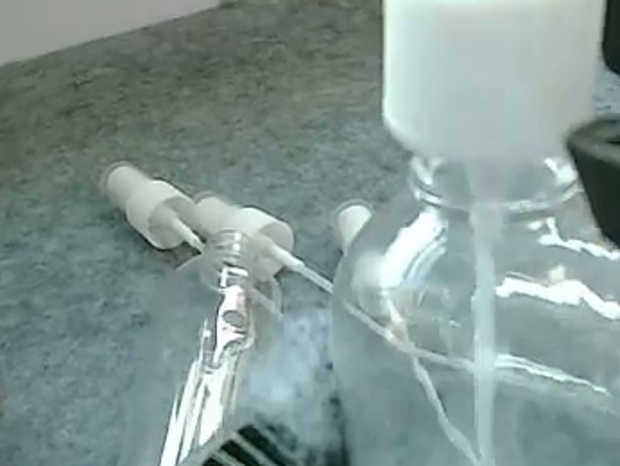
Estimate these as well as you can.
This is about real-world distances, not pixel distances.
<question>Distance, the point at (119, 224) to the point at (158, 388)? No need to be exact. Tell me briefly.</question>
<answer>About 4 inches.</answer>
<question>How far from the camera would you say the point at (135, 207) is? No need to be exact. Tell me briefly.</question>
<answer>Maybe 13 inches.</answer>
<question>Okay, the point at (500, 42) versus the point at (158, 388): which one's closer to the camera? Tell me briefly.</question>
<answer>The point at (500, 42).</answer>
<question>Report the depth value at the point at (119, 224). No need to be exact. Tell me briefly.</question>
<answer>Estimated at 13 inches.</answer>
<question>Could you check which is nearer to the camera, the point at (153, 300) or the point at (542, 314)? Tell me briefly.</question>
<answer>The point at (542, 314) is in front.</answer>
